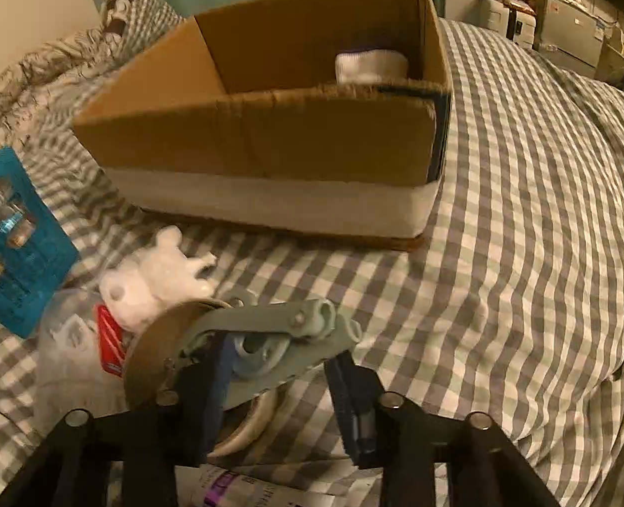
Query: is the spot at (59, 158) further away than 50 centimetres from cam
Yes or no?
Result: no
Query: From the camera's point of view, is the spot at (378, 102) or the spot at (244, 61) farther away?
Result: The spot at (244, 61) is the more distant one.
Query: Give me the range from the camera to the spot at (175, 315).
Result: Somewhere near 15.4 centimetres.
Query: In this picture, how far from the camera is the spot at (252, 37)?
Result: About 23.9 centimetres from the camera.
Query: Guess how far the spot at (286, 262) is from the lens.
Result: Around 18.5 centimetres.
